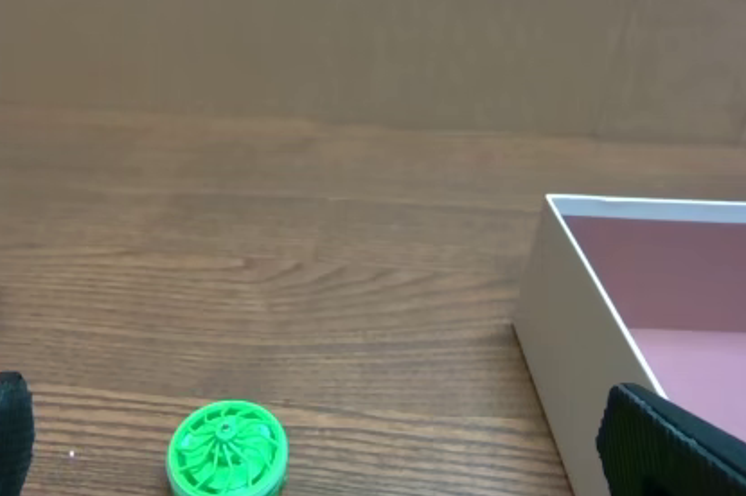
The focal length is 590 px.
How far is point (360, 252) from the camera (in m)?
0.41
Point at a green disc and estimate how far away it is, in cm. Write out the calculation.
Pixel: (229, 451)
Endpoints: (168, 459), (286, 459)
Size in the image = 286 - 168 = 118 px
Real size ≈ 4.9 cm
Depth = focal length × real size / size in the image = 590 × 4.9 / 118 = 24.5 cm
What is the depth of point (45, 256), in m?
0.40
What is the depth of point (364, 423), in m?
0.29
